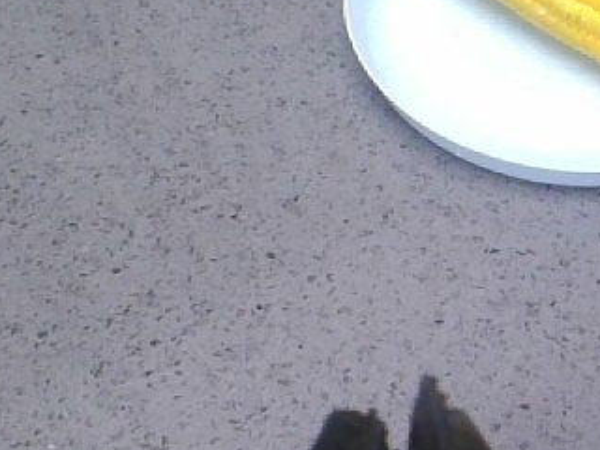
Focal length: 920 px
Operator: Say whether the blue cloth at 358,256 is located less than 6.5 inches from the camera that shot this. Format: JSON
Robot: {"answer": null}
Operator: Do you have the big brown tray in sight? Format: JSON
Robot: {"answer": false}
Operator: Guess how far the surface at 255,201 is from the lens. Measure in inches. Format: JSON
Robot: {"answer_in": 13.2}
